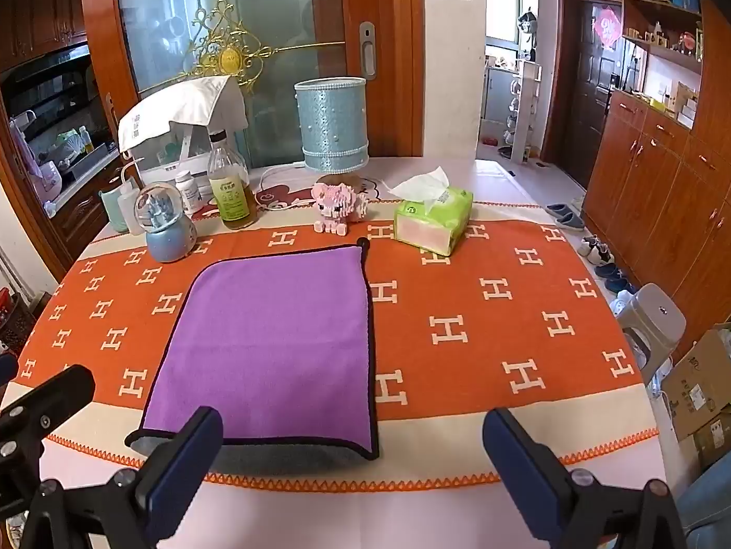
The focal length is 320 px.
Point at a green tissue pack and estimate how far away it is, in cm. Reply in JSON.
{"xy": [433, 225], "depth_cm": 46.0}
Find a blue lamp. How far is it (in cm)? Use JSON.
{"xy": [332, 105], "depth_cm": 47.6}
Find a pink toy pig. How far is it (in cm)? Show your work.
Position in the image: (338, 206)
Endpoints: (315, 208), (365, 210)
Size in the image = sqrt((365 - 315)^2 + (210 - 208)^2) = 50 px
Actual size: about 8.7 cm
Distance from the camera = focal length * actual size / size in the image = 320 * 8.7 / 50 = 55.7 cm
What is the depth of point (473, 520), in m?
0.25
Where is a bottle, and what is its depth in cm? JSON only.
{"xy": [228, 171], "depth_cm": 49.1}
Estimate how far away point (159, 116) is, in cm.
51.4
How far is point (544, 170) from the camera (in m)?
2.39
